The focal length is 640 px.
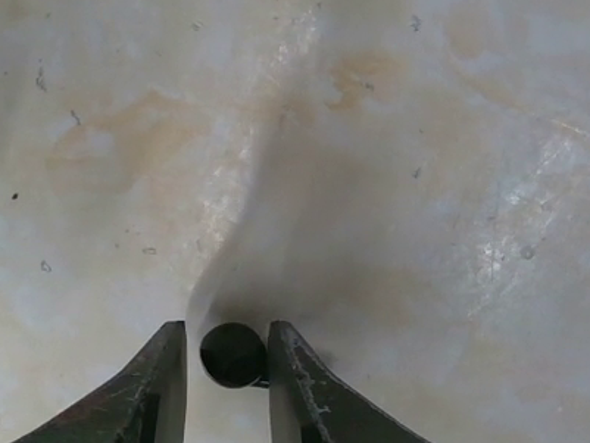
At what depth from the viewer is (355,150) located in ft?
0.459

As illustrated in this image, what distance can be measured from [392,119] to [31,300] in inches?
3.97

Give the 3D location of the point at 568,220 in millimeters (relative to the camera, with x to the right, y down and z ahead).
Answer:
(57, 0, 138)

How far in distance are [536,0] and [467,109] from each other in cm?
2.4

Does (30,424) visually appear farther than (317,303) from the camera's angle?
Yes

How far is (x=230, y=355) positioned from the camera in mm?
149

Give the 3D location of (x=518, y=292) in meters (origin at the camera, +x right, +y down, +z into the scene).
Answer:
(0.049, 0.016, 0.144)

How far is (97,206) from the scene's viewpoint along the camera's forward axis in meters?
0.151

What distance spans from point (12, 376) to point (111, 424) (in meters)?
0.101

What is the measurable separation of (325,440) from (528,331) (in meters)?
0.082

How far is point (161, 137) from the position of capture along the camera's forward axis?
144 mm

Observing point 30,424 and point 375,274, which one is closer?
point 375,274

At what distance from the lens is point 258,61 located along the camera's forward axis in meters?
0.137

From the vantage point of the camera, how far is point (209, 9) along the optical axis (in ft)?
0.444

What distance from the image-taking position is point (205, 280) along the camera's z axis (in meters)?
0.152

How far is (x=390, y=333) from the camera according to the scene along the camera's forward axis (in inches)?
5.92

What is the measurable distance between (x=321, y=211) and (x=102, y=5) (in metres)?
0.066

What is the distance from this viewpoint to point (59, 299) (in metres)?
0.159

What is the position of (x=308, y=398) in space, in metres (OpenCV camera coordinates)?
(0.002, 0.027, 0.096)

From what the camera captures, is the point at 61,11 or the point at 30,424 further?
the point at 30,424
